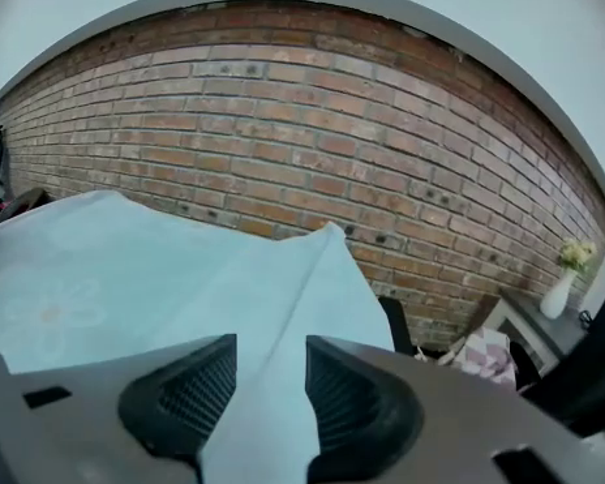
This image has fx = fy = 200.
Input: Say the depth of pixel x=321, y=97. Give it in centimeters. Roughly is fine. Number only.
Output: 47
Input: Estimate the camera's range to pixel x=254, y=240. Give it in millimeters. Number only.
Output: 464
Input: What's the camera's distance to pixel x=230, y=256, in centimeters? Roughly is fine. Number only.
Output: 38
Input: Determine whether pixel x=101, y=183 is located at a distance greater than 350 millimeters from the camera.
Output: Yes.
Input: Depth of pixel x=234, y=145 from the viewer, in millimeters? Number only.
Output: 524
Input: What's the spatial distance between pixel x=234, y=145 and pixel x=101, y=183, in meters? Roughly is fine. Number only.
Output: 0.65
